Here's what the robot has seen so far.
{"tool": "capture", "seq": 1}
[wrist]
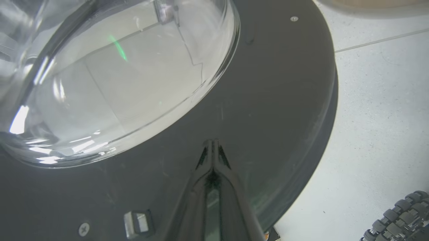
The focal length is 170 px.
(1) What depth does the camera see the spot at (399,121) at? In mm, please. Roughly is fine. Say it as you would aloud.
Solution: Three hundred eighty millimetres.
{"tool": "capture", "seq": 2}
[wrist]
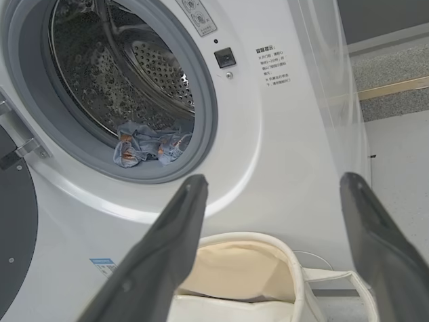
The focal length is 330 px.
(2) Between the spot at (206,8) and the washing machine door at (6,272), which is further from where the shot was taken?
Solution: The washing machine door at (6,272).
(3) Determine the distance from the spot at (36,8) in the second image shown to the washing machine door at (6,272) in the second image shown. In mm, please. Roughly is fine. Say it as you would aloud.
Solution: Four hundred thirty-one millimetres.
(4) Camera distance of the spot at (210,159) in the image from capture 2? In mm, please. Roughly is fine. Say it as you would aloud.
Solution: Five hundred fifty-four millimetres.
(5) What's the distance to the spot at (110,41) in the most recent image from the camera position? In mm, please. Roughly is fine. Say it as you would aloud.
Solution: Eight hundred eighty-two millimetres.
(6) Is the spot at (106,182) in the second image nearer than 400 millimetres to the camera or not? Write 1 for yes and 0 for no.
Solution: 0
